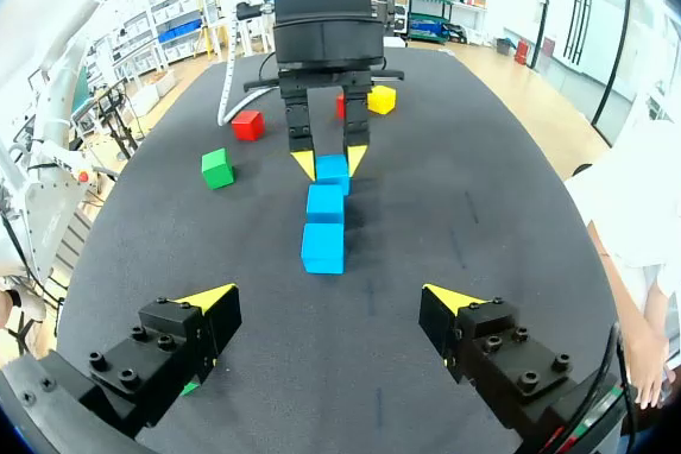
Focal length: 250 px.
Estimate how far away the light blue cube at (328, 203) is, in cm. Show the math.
True size ≈ 3.0 cm
Opposite edges: (307, 203), (344, 203)
Size in pixels = 344 - 307 = 37 px
Distance from the camera = focal length * true size / size in pixels = 250 * 3.0 / 37 = 20.3 cm
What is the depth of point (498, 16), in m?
2.95
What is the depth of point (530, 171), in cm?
26.3
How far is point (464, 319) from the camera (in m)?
0.07
